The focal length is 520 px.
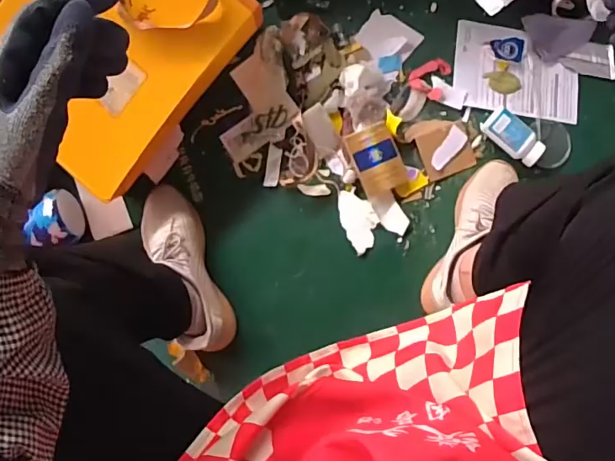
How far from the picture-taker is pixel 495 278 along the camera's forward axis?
521 mm

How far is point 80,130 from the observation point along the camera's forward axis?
2.181ft

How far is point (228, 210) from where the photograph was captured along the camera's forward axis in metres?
0.772

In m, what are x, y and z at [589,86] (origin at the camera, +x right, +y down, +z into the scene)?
(0.455, -0.231, 0.729)

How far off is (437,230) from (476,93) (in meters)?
0.221

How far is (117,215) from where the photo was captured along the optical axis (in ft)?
2.564

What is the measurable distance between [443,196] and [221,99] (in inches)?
14.34

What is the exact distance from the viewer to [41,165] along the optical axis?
0.800 ft

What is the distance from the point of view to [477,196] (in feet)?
2.268

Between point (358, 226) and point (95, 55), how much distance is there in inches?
20.84

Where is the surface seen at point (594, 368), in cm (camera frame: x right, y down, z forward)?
(19.8, 10.5, 31.9)

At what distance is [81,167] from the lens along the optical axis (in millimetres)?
676

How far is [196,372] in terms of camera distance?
2.438 ft

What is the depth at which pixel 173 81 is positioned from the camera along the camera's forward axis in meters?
0.658

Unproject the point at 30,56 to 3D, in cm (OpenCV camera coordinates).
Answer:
(-15.3, -8.5, 23.7)
